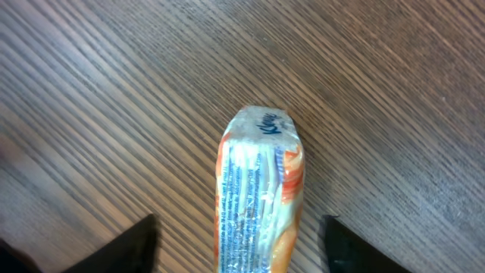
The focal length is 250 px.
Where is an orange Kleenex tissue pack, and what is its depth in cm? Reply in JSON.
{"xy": [260, 166], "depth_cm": 7.4}
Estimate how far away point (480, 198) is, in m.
0.11
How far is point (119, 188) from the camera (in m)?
0.16
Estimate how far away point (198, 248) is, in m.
0.16
